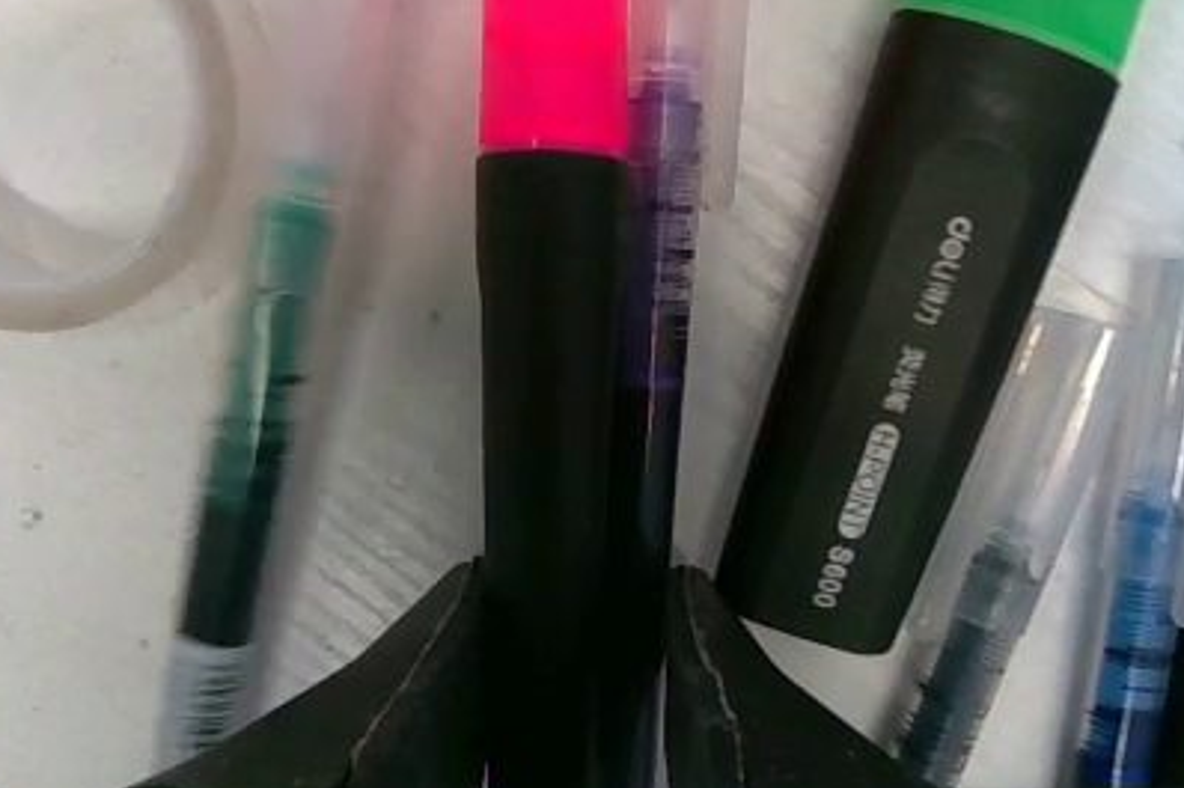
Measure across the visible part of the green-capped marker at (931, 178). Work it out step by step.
Physical size ~ 2.6 cm
Endpoints: (852, 148), (1061, 227)
Size in the image = sqrt((1061 - 852)**2 + (227 - 148)**2) = 223 px
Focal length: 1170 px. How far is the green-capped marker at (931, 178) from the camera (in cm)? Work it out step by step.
Depth = focal length * physical size / size in the image = 1170 * 2.6 / 223 = 13.6 cm
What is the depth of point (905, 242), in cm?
13.0
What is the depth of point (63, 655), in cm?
15.3
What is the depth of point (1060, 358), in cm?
14.6
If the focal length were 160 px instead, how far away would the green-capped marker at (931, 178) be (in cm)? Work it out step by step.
Depth = focal length * physical size / size in the image = 160 * 2.6 / 223 = 1.9 cm
